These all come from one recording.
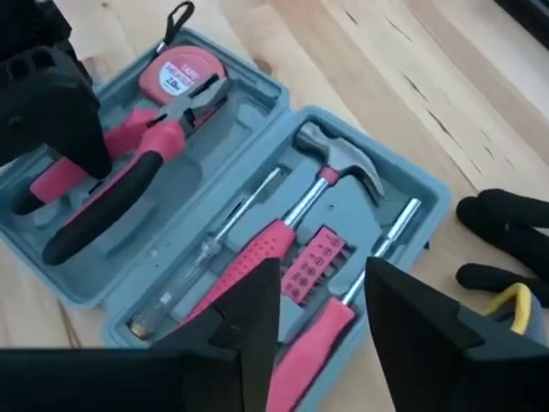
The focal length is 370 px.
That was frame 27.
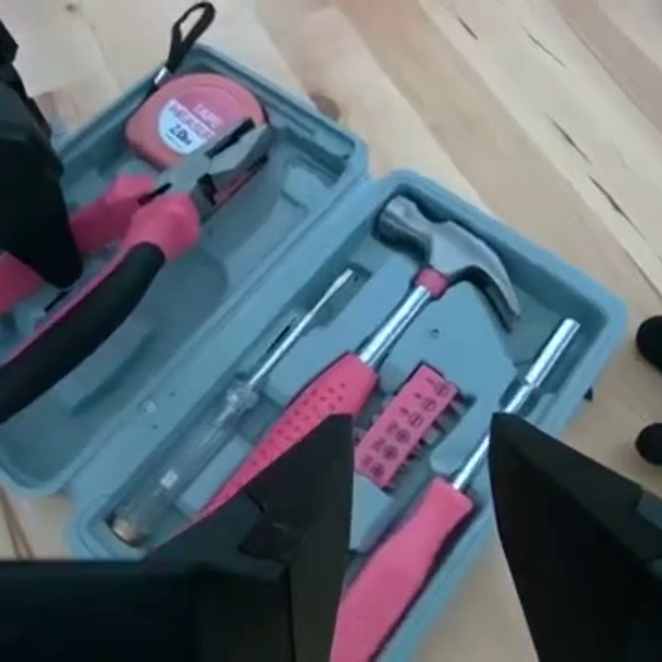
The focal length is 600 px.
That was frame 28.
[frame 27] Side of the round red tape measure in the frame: left.
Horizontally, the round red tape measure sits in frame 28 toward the left.
